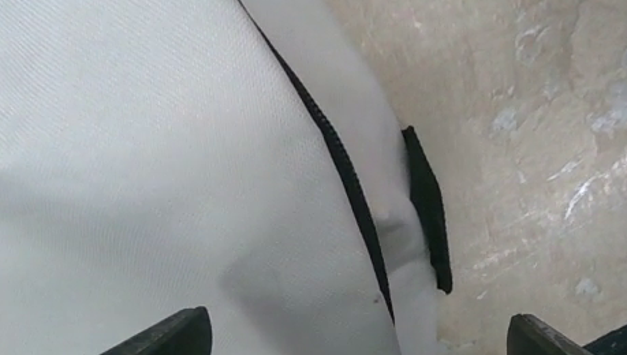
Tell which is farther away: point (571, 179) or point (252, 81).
point (571, 179)
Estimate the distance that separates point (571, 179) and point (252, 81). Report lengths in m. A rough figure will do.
0.15 m
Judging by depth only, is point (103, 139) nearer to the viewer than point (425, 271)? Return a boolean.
true
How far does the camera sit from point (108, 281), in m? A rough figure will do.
0.18 m
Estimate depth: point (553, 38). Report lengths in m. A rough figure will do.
0.22 m
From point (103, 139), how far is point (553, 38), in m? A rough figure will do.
0.17 m
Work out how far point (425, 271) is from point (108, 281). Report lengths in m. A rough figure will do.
0.12 m
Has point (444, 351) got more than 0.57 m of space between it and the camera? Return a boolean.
false
